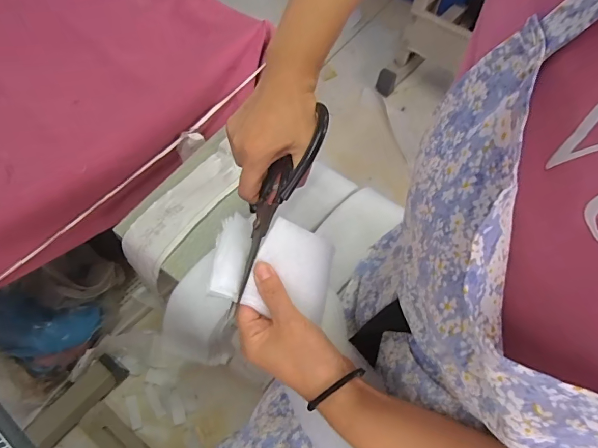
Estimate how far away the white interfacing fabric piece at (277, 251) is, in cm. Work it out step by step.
Endpoints: (213, 254), (330, 274)
Physical size: about 10.0 cm
Size in pixels = sqrt((330 - 213)^2 + (274 - 254)^2) = 119 px
Focal length: about 400 px
Depth = focal length * physical size / size in pixels = 400 * 10.0 / 119 = 33.6 cm
